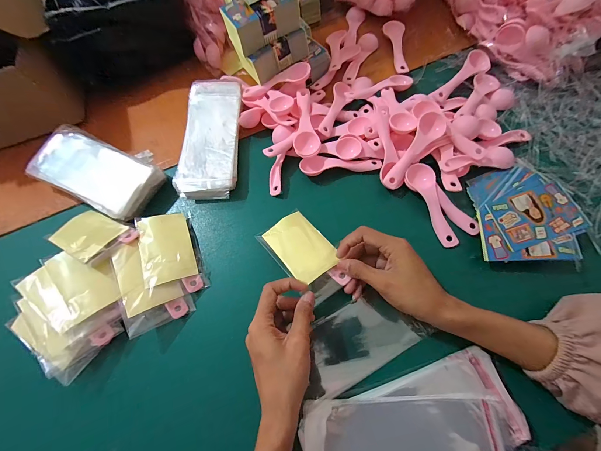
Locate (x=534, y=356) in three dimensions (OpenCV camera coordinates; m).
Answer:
(0.201, 0.113, 0.221)

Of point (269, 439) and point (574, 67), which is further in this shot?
point (574, 67)

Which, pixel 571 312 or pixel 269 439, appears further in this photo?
pixel 571 312

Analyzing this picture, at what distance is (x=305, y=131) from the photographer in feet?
1.17

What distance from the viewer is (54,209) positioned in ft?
1.26

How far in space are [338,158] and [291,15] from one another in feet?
0.67

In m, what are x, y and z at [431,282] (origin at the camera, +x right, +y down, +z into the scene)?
(0.126, 0.054, 0.247)

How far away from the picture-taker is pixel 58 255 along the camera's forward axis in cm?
31.4

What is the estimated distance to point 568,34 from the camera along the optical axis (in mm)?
342

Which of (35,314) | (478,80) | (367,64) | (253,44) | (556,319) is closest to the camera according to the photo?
(556,319)

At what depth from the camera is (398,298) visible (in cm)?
24.9

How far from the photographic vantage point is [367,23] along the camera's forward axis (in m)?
0.47

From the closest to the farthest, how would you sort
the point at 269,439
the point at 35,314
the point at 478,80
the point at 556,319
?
the point at 269,439 < the point at 556,319 < the point at 35,314 < the point at 478,80

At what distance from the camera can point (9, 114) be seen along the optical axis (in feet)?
1.40

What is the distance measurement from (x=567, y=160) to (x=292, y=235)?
0.38m

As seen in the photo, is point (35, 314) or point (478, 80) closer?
point (35, 314)

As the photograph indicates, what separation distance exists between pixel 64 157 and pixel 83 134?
41 mm

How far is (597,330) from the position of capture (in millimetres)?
216

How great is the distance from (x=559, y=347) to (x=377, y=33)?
501 mm

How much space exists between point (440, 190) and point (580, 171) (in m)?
0.18

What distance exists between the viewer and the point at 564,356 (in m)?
0.21

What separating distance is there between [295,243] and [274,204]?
2.49 inches

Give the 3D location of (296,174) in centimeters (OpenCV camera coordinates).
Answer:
(-0.5, -7.4, 37.2)
